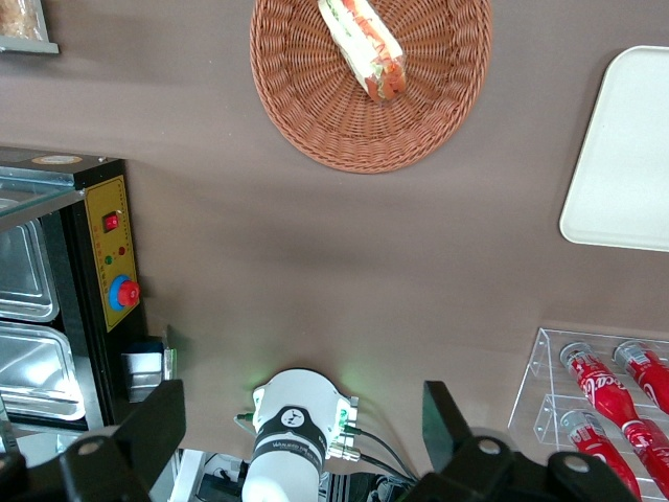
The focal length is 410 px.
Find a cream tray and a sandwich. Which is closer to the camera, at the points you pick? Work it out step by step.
Cream tray: pixel (627, 157), depth: about 56.3 cm
Sandwich: pixel (362, 43), depth: about 44.1 cm
Depths: 44.1 < 56.3
Answer: sandwich
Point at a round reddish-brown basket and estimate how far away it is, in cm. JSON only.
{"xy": [314, 115], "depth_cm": 56.8}
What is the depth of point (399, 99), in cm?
55.6
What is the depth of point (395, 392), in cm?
77.1
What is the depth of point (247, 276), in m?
0.701
